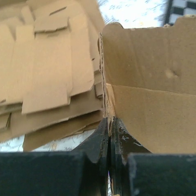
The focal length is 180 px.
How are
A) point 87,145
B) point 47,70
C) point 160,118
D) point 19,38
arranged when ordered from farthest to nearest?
point 19,38, point 47,70, point 160,118, point 87,145

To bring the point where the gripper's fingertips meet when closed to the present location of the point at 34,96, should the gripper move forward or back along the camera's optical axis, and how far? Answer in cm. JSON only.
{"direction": "forward", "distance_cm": 19.1}

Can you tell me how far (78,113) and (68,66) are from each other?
11.4 centimetres

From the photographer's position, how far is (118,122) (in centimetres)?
12.4

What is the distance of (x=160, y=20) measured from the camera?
494mm

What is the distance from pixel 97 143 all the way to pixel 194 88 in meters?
0.092

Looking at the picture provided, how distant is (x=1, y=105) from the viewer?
358 millimetres

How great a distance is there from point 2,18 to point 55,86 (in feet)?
0.958

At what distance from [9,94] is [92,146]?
336mm

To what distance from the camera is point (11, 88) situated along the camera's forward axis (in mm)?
380

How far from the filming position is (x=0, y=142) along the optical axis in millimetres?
359

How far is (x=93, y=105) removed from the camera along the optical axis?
0.358 m

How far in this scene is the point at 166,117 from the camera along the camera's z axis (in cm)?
14.7

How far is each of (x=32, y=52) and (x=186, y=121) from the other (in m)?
0.393

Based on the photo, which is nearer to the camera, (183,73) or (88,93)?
(183,73)

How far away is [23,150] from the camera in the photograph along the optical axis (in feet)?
1.048

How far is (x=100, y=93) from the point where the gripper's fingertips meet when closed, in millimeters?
201

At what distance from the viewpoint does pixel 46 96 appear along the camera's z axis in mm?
333

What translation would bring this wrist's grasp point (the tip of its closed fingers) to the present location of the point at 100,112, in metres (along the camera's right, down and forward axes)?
(-0.007, 0.008, 0.194)

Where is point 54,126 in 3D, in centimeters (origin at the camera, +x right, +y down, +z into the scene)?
(-8.3, 5.5, 34.7)

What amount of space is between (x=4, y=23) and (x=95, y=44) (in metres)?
0.248

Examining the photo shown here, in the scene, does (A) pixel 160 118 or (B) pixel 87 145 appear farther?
(A) pixel 160 118

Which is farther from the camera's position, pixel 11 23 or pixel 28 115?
pixel 11 23

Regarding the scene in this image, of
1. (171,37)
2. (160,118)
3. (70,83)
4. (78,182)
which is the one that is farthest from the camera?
(70,83)

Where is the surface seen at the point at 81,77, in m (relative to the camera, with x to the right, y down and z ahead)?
(-0.033, -0.042, 0.362)

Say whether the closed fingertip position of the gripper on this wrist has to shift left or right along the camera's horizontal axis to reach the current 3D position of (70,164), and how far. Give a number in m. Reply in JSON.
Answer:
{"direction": "left", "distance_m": 0.018}

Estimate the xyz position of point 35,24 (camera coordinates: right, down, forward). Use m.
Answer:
(-0.159, -0.189, 0.470)
